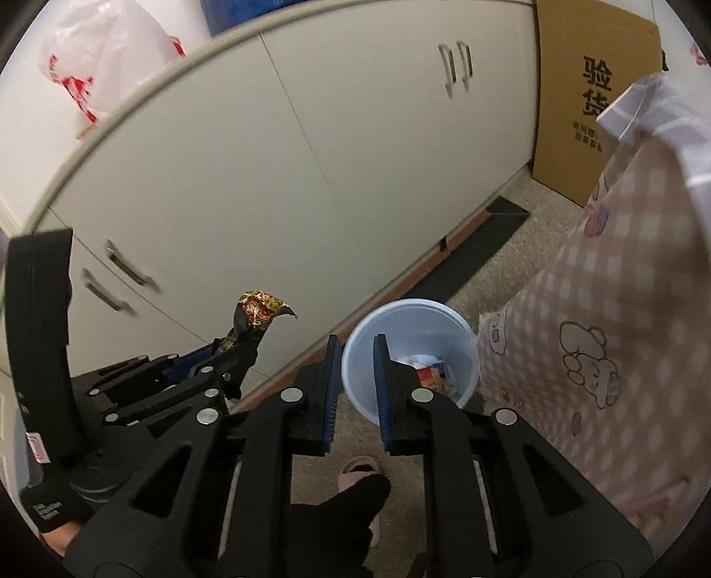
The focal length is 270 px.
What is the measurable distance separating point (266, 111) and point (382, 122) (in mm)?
222

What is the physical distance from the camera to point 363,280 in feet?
2.327

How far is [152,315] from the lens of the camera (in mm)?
393

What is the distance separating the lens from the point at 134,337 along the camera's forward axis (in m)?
0.388

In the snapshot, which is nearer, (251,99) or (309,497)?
(251,99)

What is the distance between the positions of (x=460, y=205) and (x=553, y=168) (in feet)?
1.681

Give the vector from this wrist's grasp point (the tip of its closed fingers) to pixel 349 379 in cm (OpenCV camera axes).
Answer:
(-1.4, 15.3, 34.4)

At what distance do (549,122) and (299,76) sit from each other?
92.1cm

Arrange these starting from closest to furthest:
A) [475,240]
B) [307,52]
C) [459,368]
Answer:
[307,52]
[459,368]
[475,240]

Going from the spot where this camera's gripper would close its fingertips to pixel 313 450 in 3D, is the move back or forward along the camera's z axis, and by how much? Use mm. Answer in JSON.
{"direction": "back", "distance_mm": 68}

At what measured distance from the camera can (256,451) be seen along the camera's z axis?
50 millimetres

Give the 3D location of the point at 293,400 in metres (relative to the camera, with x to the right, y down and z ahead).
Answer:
(-0.018, 0.036, 0.071)

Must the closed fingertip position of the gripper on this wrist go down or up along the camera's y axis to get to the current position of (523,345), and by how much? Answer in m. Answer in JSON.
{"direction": "down", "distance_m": 0.032}

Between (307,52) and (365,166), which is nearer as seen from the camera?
(307,52)

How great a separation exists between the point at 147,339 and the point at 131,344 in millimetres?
40

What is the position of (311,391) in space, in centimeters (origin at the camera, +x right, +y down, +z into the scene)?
(-1.4, 3.7, 8.0)

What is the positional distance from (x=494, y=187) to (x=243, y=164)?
2.721 feet

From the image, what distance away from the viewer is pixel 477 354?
0.373 meters

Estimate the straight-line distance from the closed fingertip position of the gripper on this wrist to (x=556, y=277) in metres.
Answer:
0.154

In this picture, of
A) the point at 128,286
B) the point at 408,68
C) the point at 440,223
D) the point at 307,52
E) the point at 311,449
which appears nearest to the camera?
the point at 311,449

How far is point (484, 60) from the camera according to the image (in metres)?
0.475

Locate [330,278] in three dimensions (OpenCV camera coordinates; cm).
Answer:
(-6.1, 1.0, 62.9)

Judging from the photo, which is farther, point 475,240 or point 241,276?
point 475,240

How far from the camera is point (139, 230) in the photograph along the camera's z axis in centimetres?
30.8

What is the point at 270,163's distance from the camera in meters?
0.386

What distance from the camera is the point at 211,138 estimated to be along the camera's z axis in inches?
12.04

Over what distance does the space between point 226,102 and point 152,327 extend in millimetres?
410
